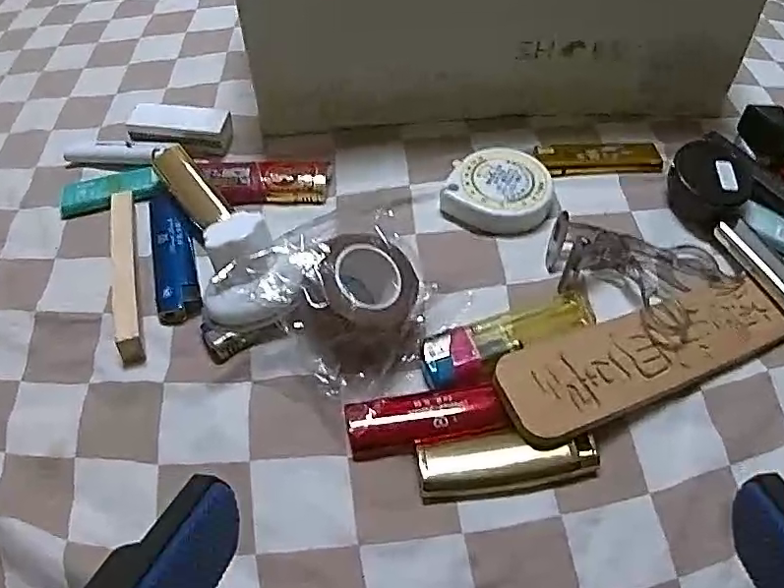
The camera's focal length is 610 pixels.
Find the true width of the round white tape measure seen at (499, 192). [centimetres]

around 5.9 centimetres

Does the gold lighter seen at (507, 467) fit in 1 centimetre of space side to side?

no

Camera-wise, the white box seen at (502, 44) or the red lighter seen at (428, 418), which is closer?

the red lighter

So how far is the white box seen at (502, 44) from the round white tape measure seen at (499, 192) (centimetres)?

around 8.8 centimetres

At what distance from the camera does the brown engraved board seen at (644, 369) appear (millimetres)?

around 254 millimetres

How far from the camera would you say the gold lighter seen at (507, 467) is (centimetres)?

around 22.8 centimetres

